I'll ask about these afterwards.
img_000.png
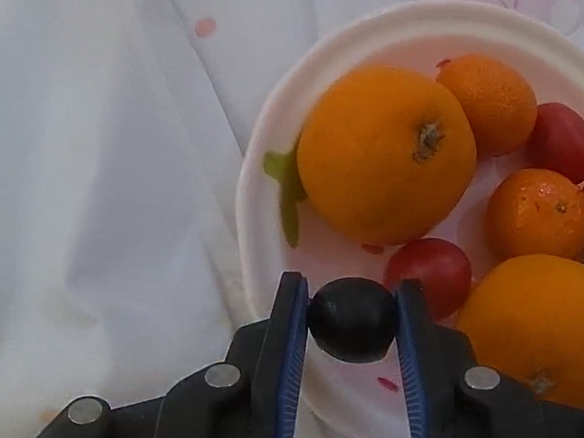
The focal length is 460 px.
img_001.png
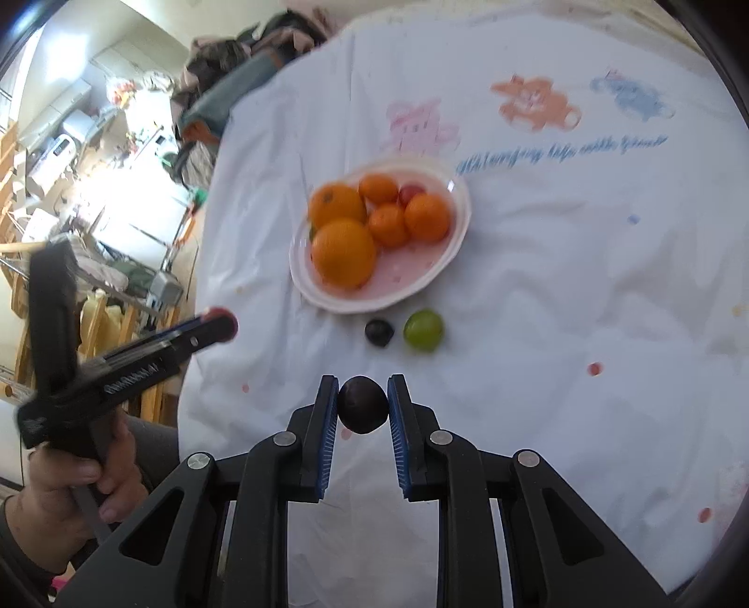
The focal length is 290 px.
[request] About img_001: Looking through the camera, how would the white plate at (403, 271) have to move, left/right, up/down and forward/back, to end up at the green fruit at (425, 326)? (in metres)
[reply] 0.008 m right / 0.048 m down / 0.053 m back
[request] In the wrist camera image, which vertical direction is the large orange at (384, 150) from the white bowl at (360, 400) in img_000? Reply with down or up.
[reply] Up
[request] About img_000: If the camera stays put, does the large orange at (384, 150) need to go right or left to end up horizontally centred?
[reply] Left
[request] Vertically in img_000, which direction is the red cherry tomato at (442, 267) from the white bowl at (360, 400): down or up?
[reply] Up
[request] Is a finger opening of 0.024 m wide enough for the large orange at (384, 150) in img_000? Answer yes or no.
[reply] No
